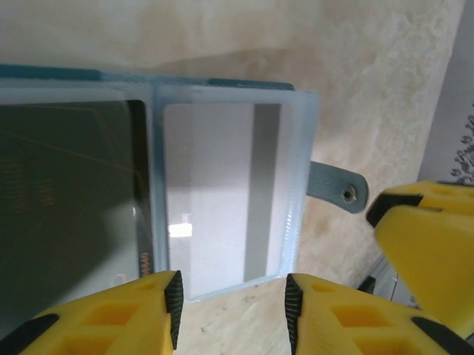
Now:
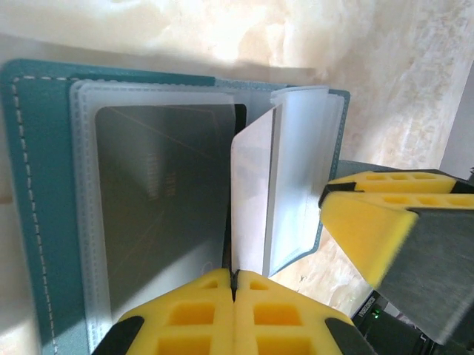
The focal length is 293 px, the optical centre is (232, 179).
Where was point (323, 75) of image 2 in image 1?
[261, 63]
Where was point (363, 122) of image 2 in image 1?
[319, 117]
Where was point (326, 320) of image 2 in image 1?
on the gripper
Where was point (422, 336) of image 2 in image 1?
hidden
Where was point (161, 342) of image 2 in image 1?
on the gripper
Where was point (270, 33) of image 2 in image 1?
[183, 11]
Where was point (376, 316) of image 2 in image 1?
hidden
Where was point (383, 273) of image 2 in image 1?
moved
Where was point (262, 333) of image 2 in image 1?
on the gripper
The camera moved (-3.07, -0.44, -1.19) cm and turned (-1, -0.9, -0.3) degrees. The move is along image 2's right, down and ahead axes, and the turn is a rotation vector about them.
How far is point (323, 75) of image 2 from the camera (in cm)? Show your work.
Same point in image 1: (261, 63)
Lens distortion: small
Corrected for the turn = (261, 63) rotated by (1, 0.9, 0.3) degrees = (267, 57)
Parallax in x = 267 - 323 = -56 px
Pixels from centre = 267 - 232 = 35 px
Depth = (focal length * move right - pixels from centre * move ahead) / parallax = (293 * (-3.07) - 35 * (-1.19)) / (-56) = (-899.51 - (-41.65)) / (-56) = -857.86 / (-56) = 15.3 cm
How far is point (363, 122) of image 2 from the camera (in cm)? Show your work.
Same point in image 1: (319, 117)
Lens distortion: small
Corrected for the turn = (319, 117) rotated by (1, 0.9, 0.3) degrees = (325, 112)
Parallax in x = 325 - 363 = -38 px
Pixels from centre = 325 - 232 = 93 px
Depth = (focal length * move right - pixels from centre * move ahead) / parallax = (293 * (-3.07) - 93 * (-1.19)) / (-38) = (-899.51 - (-110.67)) / (-38) = -788.84 / (-38) = 20.8 cm
